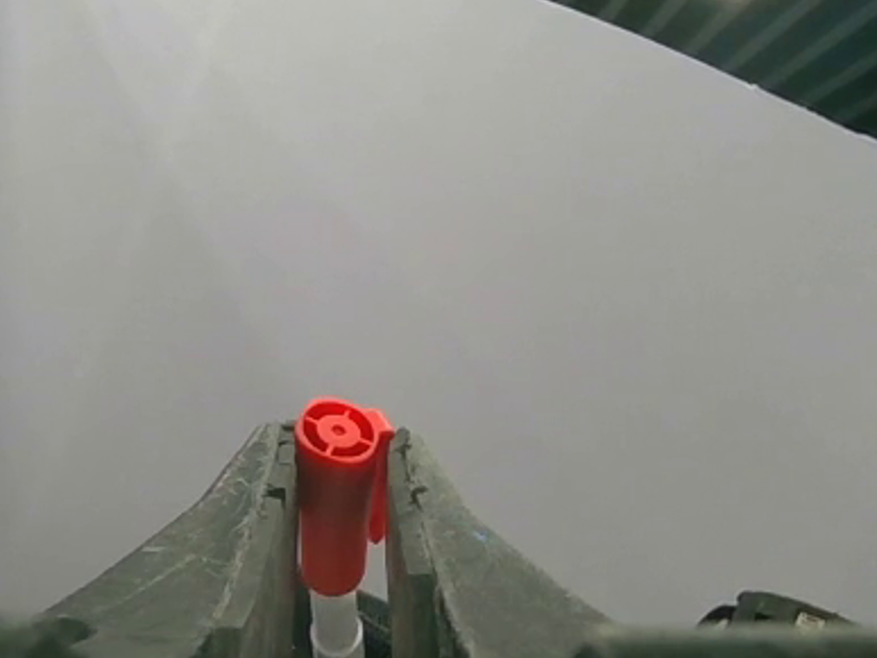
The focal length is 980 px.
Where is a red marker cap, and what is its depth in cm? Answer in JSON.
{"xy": [341, 434], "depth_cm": 13.2}
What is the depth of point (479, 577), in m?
0.09
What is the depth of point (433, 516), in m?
0.10
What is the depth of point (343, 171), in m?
0.79
